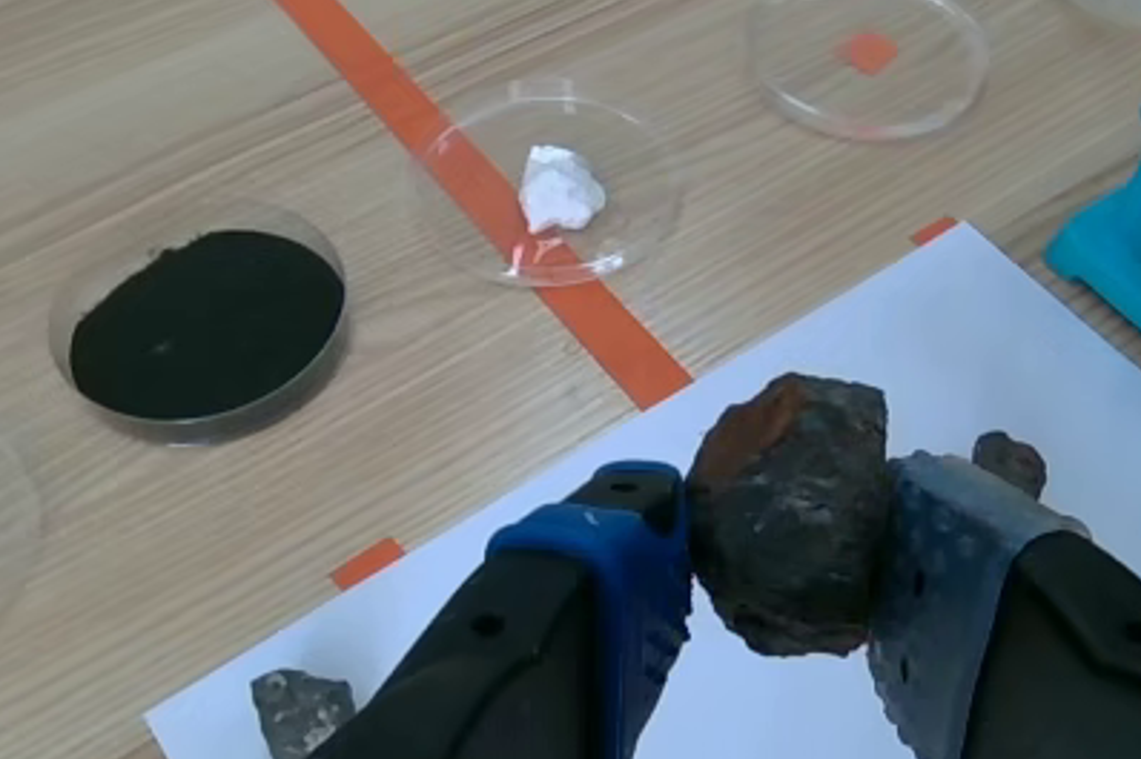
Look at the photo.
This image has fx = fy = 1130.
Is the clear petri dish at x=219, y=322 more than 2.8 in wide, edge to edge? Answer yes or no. Yes.
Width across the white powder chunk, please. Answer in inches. 1.0 in.
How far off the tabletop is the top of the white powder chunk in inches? 0.7 in.
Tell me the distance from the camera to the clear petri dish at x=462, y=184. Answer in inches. 15.1 in.
